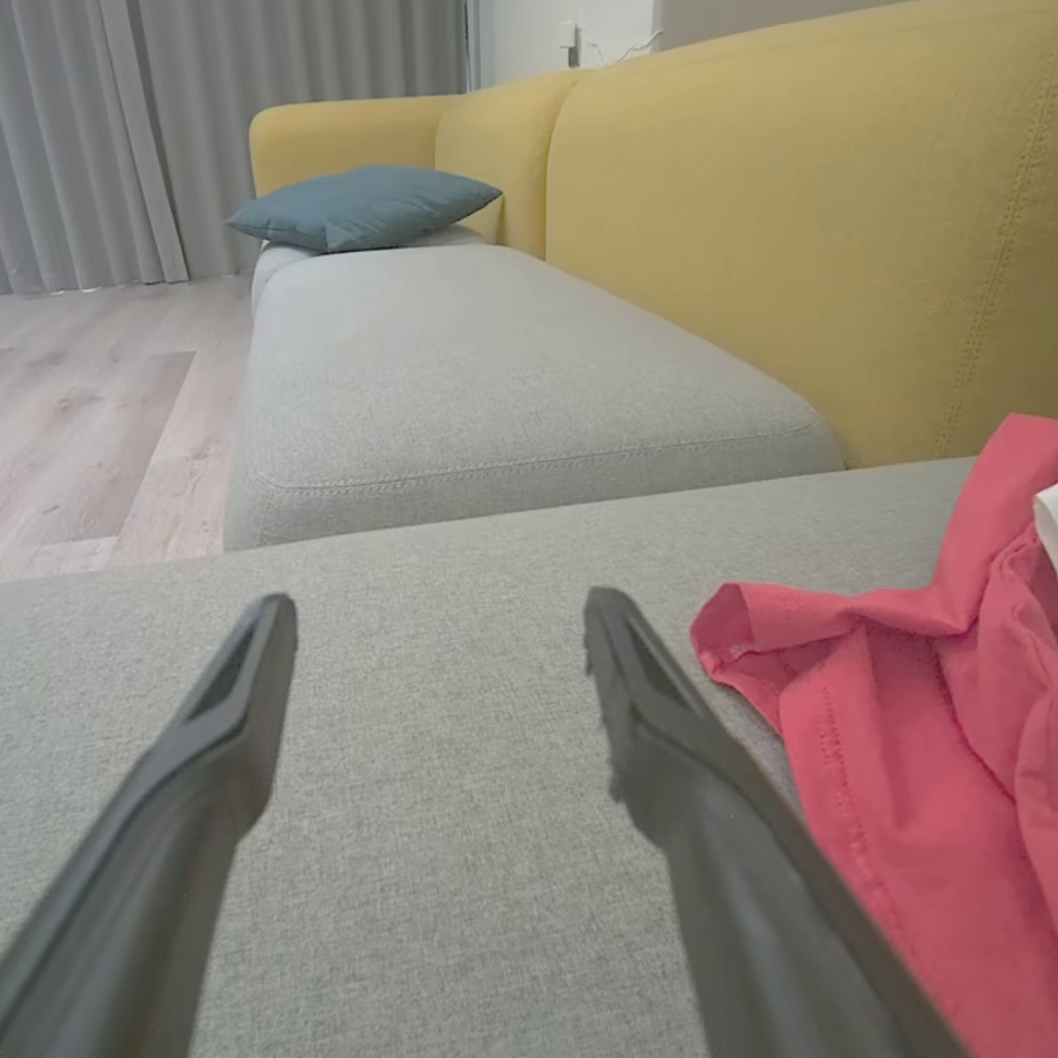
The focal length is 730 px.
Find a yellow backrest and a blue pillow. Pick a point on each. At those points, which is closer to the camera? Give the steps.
Yellow backrest: pixel (899, 206), depth ≈ 61.0 cm
Blue pillow: pixel (363, 206), depth ≈ 156.6 cm
Compare the depths: 61.0 < 156.6
Closer: yellow backrest
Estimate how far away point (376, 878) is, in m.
0.224
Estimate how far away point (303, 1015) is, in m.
0.192
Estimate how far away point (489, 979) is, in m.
0.197
